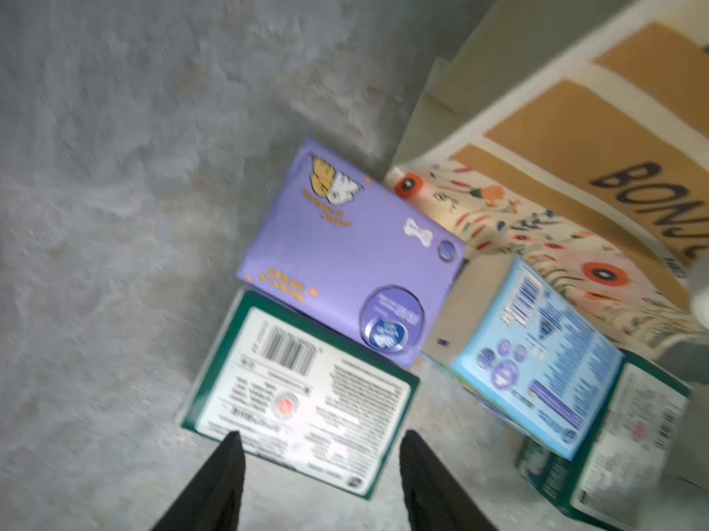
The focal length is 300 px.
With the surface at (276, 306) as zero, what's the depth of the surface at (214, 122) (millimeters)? About 37 millimeters.
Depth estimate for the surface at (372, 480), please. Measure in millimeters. About 204 millimeters.
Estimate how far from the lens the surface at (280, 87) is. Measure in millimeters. About 239 millimeters.
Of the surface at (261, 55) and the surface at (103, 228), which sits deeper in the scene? The surface at (261, 55).
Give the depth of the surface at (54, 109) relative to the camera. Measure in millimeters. About 190 millimeters.
